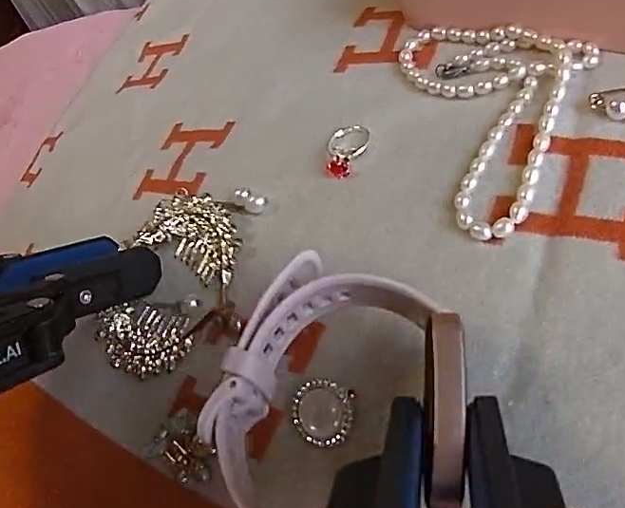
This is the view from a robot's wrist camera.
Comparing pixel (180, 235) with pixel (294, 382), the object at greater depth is pixel (180, 235).
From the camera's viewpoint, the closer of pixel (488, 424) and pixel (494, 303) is pixel (488, 424).
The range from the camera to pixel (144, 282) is 22 cm.
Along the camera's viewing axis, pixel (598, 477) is 11 cm out.
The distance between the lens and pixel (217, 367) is 19 cm.
